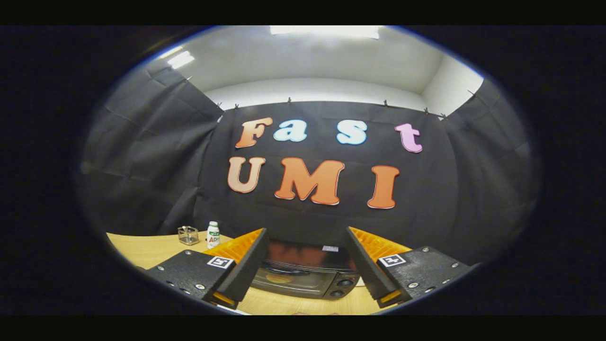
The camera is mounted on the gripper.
Tell me how far into the scene the small white bottle sits, measured from the camera. Answer in a sentence. From the look of it, the small white bottle is 0.410 m from the camera.
Find the countertop stand upright books and give the pixel. I can't spot any countertop stand upright books.
